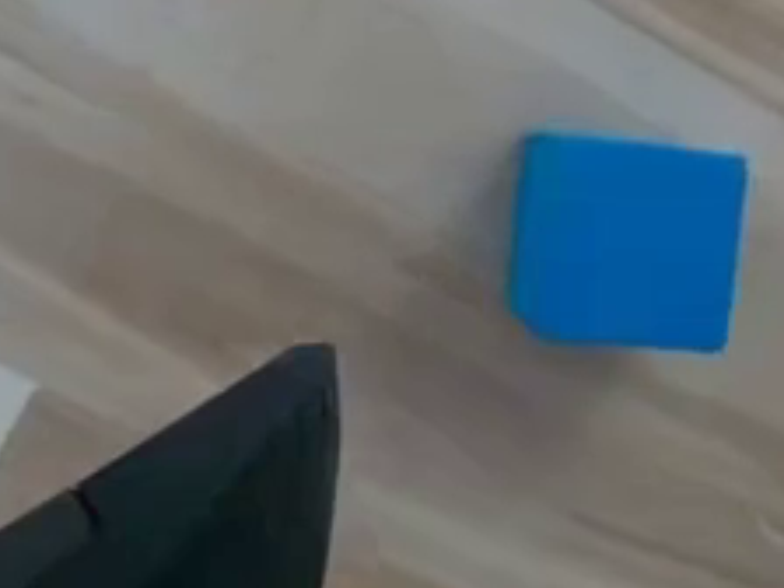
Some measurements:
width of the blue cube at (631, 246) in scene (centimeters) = 3.5
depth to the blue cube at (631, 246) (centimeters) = 17.0
